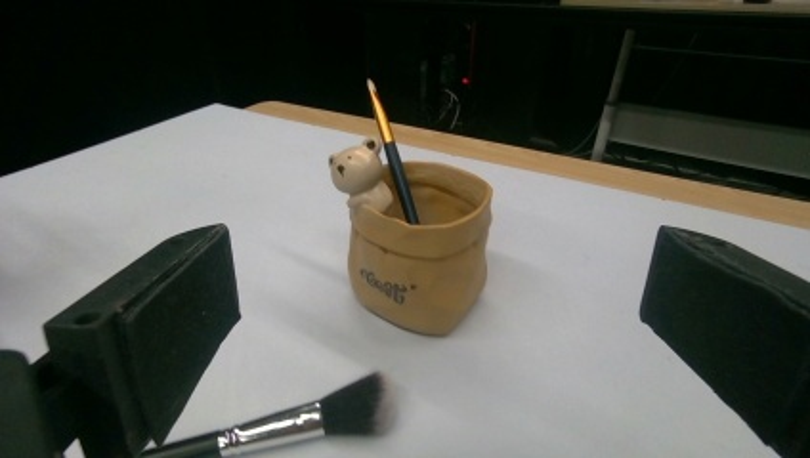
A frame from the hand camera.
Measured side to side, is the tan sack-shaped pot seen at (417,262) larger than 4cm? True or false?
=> True
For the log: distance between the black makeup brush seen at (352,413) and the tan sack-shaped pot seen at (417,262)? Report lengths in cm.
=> ~7.6cm
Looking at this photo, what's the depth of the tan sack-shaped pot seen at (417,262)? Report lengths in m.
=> ~0.209m
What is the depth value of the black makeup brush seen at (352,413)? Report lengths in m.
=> ~0.187m
